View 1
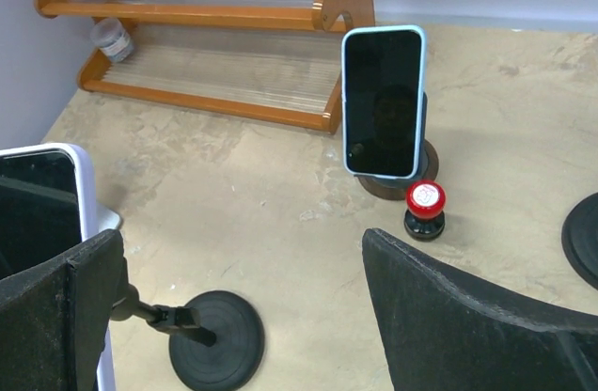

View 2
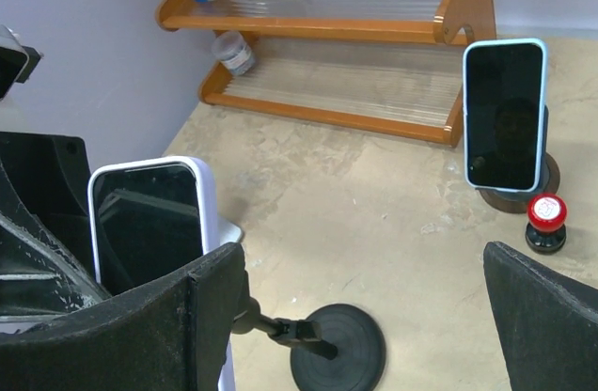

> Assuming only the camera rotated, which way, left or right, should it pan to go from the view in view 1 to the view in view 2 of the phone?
Left
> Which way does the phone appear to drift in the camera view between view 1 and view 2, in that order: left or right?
Right
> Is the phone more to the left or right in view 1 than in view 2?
Left
